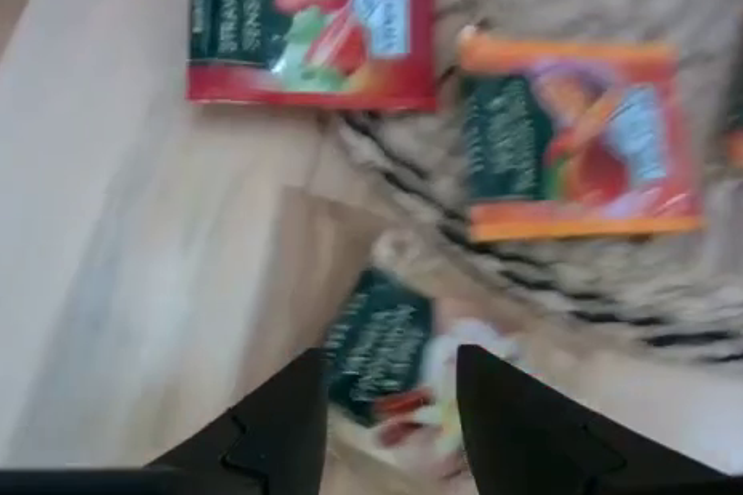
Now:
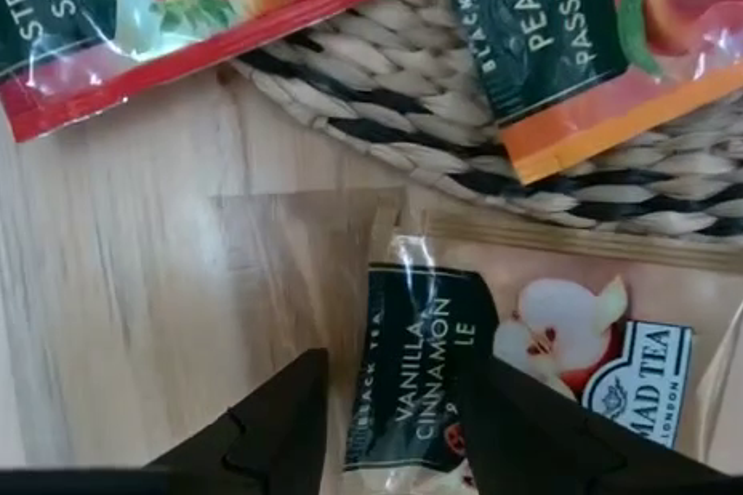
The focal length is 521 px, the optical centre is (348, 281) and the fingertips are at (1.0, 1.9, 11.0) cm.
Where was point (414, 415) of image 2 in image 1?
[362, 375]
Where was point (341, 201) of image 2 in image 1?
[362, 218]
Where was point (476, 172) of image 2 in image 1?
[450, 227]
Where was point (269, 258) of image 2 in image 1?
[303, 236]
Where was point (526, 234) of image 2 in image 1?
[468, 288]
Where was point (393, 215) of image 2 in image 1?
[392, 239]
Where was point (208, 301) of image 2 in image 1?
[252, 248]
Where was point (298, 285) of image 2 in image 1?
[315, 260]
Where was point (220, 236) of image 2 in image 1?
[277, 210]
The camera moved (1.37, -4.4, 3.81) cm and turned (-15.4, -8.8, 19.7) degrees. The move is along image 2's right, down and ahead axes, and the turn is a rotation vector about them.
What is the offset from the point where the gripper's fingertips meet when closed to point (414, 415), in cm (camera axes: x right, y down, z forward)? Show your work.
Same point in image 1: (362, 375)
Lens distortion: small
Corrected for the turn = (362, 375) rotated by (15.4, 8.8, -19.7) degrees = (449, 213)
Disparity in y = 213 - 415 = -202 px
Pixels from centre = 213 - 281 = -68 px
Depth = (focal length * move down - pixels from centre * move ahead) / disparity = (521 * (-4.4) - (-68) * 3.81) / (-202) = (-2292.4 - (-259.08)) / (-202) = -2033.32 / (-202) = 10.1 cm
Right of the camera = (x - centre x) * depth / focal length = (414 - 348) * 10.1 / 521 = 1.3 cm
Down from the camera = (y - centre y) * depth / focal length = (415 - 281) * 10.1 / 521 = 2.6 cm
From the fingertips = (right, down, depth) - fingertips = (1.3, 2.6, 10.1) - (1.0, 1.9, 11.0) = (0.3, 0.7, -0.9) cm
Between the fingers? yes
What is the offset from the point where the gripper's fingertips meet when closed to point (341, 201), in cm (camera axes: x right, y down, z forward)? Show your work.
Same point in image 1: (362, 218)
Lens distortion: small
Corrected for the turn = (362, 218) rotated by (15.4, 8.8, -19.7) degrees = (396, 53)
Disparity in y = 53 - 201 = -148 px
Pixels from centre = 53 - 281 = -228 px
Depth = (focal length * move down - pixels from centre * move ahead) / disparity = (521 * (-4.4) - (-228) * 3.81) / (-148) = (-2292.4 - (-868.68)) / (-148) = -1423.72 / (-148) = 9.6 cm
Right of the camera = (x - centre x) * depth / focal length = (341 - 348) * 9.6 / 521 = -0.1 cm
Down from the camera = (y - centre y) * depth / focal length = (201 - 281) * 9.6 / 521 = -1.5 cm
From the fingertips = (right, down, depth) - fingertips = (-0.1, -1.5, 9.6) - (1.0, 1.9, 11.0) = (-1.1, -3.4, -1.4) cm
Between the fingers? no
